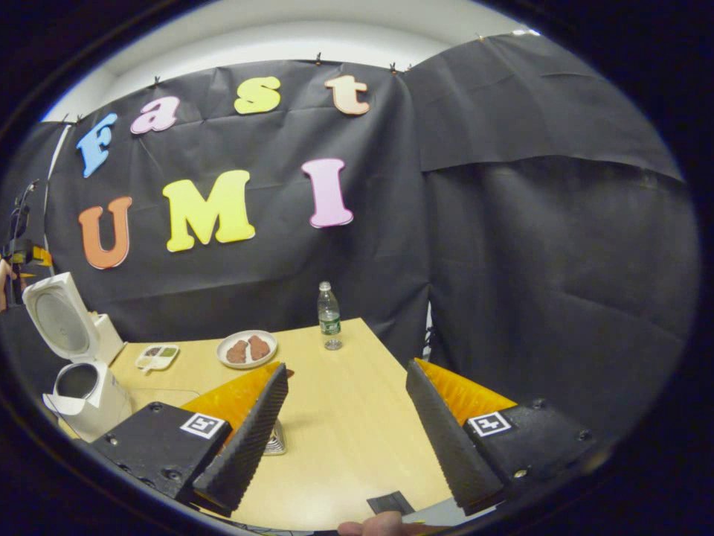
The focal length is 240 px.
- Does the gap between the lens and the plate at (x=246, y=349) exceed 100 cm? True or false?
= False.
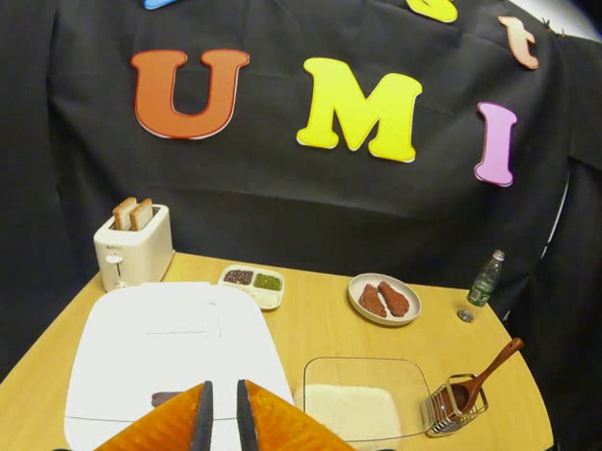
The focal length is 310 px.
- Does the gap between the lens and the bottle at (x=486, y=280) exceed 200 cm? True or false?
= False.
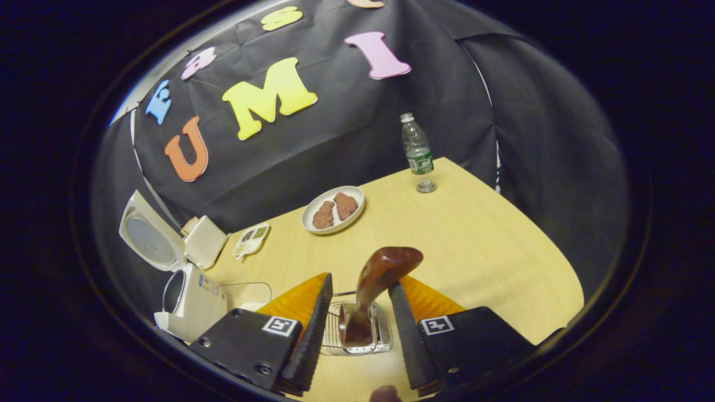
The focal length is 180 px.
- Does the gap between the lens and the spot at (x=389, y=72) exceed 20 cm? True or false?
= True.
